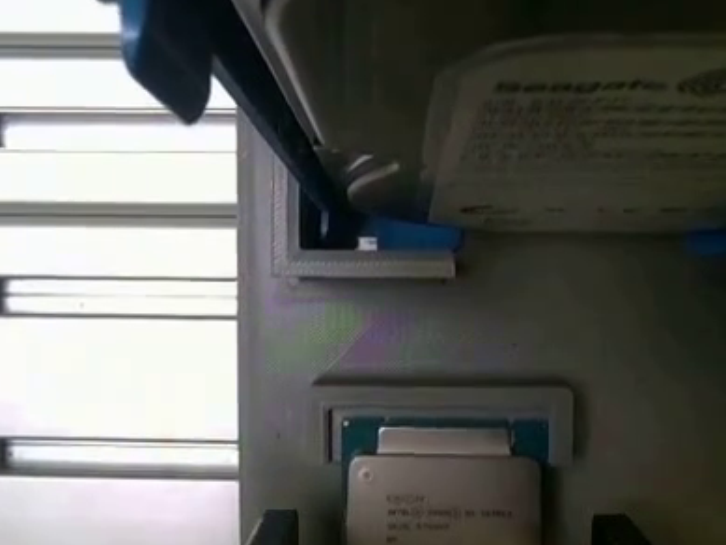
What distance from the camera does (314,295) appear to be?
16.9 cm

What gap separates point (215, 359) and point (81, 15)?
0.289ft

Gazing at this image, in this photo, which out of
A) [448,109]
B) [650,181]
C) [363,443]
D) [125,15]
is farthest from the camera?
[363,443]

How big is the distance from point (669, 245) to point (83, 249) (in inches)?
5.45

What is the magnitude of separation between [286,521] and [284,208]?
0.197 feet

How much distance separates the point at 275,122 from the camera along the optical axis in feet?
0.25

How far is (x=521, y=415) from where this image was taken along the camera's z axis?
0.516ft

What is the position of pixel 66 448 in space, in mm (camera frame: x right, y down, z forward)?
(-74, 44, 182)

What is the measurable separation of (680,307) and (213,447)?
0.377 feet

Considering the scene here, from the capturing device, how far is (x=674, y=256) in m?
0.17

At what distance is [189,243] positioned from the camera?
0.18m

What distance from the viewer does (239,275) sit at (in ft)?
0.56

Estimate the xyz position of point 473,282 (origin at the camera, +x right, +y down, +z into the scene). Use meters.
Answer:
(0.025, 0.002, 0.167)

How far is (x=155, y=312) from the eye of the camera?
17.9 cm

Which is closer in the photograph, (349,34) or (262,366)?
(349,34)

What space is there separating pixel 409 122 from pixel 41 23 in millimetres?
147

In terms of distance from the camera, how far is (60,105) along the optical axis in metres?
0.18

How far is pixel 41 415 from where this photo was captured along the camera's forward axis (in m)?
0.18

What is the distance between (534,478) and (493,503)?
0.034ft

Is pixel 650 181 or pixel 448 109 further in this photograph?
pixel 650 181

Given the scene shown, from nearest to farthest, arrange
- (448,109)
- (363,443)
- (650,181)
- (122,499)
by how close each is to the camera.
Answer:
(448,109), (650,181), (363,443), (122,499)

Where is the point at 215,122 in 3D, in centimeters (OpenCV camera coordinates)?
(-3.5, -3.6, 17.8)
